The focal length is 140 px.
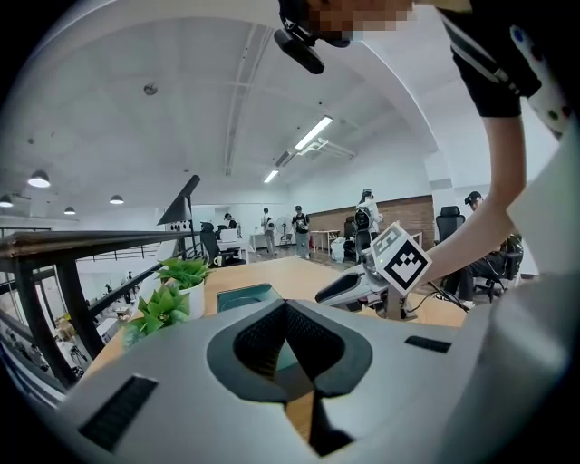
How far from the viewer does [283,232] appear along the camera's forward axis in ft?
19.011

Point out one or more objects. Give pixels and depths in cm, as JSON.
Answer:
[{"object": "plant", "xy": [172, 295], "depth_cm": 24.1}, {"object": "box", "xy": [239, 297], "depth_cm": 30.1}]

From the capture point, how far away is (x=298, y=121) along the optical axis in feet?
8.882

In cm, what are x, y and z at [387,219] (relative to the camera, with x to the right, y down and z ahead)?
(236.4, -30.0, 282.8)

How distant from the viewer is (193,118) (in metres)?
2.156

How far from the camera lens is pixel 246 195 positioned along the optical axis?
18.440ft

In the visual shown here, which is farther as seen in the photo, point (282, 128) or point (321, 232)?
point (321, 232)

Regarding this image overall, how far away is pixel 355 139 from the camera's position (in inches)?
120.78

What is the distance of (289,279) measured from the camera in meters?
0.590

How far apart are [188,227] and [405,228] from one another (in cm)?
844.4

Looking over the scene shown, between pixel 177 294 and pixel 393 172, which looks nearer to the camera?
pixel 177 294

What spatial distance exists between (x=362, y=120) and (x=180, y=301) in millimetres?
3910

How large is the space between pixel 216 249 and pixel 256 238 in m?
3.698

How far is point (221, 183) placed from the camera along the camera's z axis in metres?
5.216

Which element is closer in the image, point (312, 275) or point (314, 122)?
point (312, 275)

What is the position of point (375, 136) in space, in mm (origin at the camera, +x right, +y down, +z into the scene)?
(2156, -2366, 2614)

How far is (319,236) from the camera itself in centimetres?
497.9

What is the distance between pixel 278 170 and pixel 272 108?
215.9 centimetres
